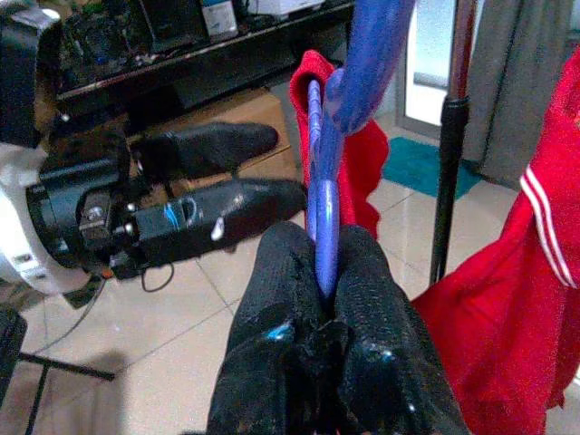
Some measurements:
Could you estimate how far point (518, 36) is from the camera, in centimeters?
104.3 cm.
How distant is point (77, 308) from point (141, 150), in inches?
49.0 in.
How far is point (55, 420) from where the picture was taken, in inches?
35.6 in.
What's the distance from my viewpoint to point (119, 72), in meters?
1.036 m.
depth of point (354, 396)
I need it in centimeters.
5.9 cm.
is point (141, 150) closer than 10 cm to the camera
No.
